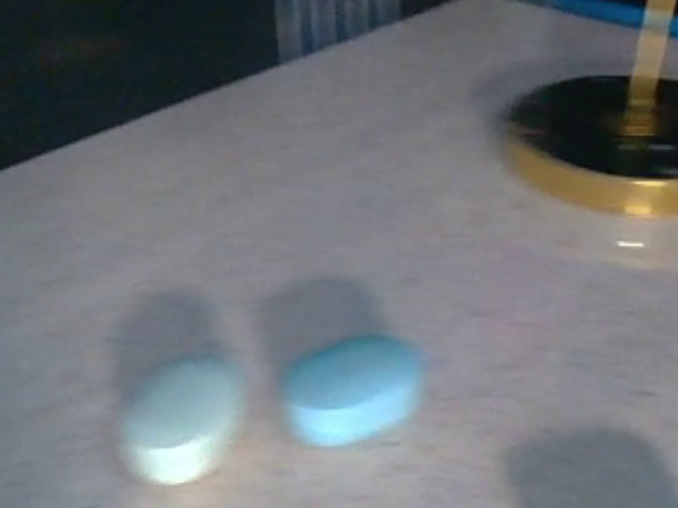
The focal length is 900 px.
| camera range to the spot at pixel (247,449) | 36.0cm |
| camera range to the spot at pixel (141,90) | 65.2cm |
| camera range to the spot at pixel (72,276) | 47.6cm |
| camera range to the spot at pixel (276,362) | 40.9cm |
